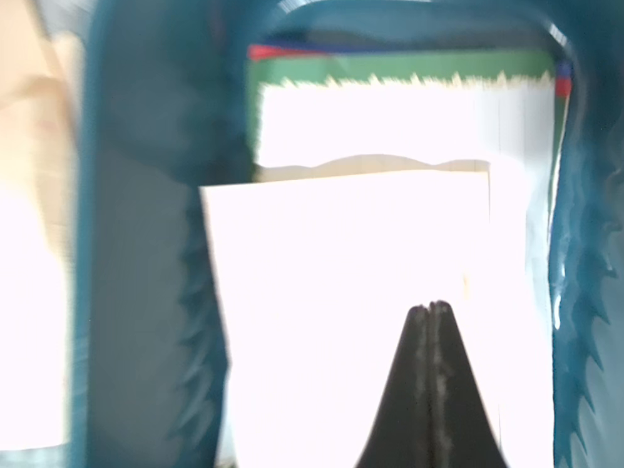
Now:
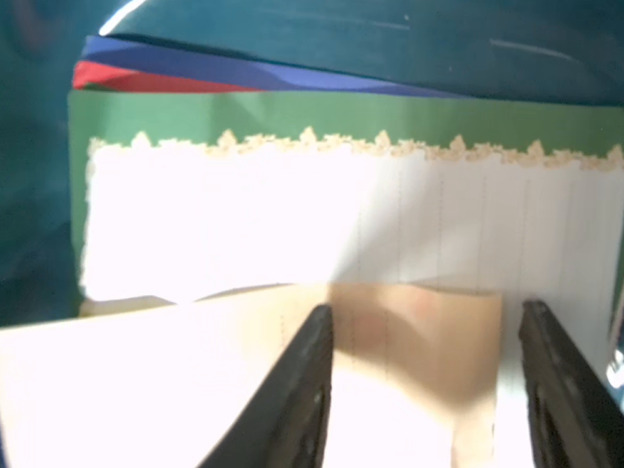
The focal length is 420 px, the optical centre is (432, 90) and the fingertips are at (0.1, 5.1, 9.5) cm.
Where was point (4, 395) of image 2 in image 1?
[212, 223]
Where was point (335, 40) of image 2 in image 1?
[386, 23]
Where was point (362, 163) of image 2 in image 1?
[404, 90]
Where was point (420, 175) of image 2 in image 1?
[437, 96]
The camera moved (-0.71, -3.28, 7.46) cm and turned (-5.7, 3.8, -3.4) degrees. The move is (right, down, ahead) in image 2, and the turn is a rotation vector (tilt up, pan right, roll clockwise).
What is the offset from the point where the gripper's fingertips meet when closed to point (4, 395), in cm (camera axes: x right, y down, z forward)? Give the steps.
Same point in image 1: (212, 223)
Lens distortion: small
Without the rotation = (212, 223) rotated by (5.7, -3.8, 3.4) degrees = (175, 168)
Shift in y = 168 − 395 = -227 px
Pixels from centre = 168 − 90 = 78 px
Depth = (focal length × move down − pixels from centre × move ahead) / shift = (420 × (-3.28) − 78 × 7.46) / (-227) = (-1377.6 − 581.88) / (-227) = -1959.48 / (-227) = 8.6 cm
Right of the camera ≈ -8.8 cm
Down from the camera ≈ 5.9 cm
From the fingertips = (right, down, depth) − fingertips = (-8.8, 5.9, 8.6) − (0.1, 5.1, 9.5) = (-8.9, 0.8, -0.9) cm
If I closed now, would that point be between the fingertips? no
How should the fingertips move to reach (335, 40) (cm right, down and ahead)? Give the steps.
Same point in image 1: (386, 23)
Lens distortion: small, but non-square pixels can throw off triangulation
Depth ≈ 9.2 cm
Right of the camera = (x − centre x) × depth / focal length = (335 − 432) × 9.2 / 420 = -2.1 cm
Down from the camera = (y − centre y) × depth / focal length = (40 − 90) × 9.2 / 420 = -1.1 cm
From the fingertips = (right, down, depth) − fingertips = (-2.1, -1.1, 9.2) − (0.1, 5.1, 9.5) = (-2.2, -6.2, -0.3) cm
If I closed now, would that point be between the fingertips? no
